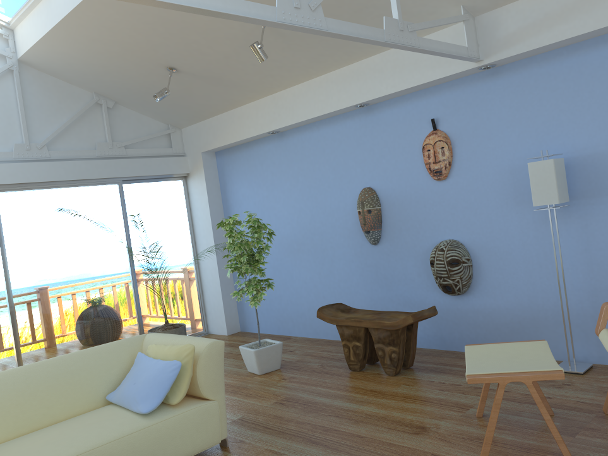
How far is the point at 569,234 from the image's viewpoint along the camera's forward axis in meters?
3.94

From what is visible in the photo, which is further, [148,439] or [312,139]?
[312,139]

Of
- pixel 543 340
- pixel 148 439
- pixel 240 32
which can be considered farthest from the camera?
pixel 240 32

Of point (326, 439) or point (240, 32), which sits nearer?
point (326, 439)

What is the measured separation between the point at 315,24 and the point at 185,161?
4.25 metres

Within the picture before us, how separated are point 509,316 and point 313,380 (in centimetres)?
160

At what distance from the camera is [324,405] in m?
3.85

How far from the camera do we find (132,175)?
6.32m

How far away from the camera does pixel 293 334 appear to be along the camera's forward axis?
20.2ft

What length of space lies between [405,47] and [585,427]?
2349 millimetres

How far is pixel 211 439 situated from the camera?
3206 millimetres

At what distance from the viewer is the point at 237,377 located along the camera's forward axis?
4837 millimetres

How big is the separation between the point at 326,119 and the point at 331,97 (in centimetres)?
37

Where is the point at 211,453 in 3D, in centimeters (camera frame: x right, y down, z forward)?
(-55, 133, 330)

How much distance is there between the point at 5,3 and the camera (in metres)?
5.20

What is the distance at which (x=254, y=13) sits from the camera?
2571 millimetres

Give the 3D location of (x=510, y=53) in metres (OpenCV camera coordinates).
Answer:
(1.43, -1.21, 3.88)

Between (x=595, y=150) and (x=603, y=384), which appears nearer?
(x=603, y=384)

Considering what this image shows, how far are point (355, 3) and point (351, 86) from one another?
94 cm

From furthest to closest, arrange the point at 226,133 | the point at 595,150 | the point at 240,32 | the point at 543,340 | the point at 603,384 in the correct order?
the point at 226,133 → the point at 240,32 → the point at 595,150 → the point at 603,384 → the point at 543,340

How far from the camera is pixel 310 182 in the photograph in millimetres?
5684

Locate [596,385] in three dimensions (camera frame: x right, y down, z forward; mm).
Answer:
(1830, 986, 3527)

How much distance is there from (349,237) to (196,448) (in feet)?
9.01
